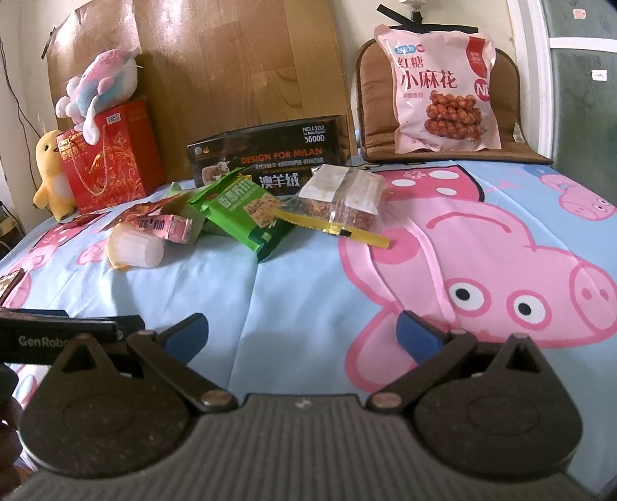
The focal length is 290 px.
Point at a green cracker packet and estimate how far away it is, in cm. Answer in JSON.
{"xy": [238, 205], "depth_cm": 22.1}
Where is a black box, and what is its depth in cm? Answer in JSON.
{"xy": [281, 153], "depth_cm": 31.8}
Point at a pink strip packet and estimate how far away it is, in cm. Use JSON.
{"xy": [168, 227], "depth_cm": 23.2}
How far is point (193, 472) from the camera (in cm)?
3.3
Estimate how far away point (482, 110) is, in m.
0.377
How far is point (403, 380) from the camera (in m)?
0.061
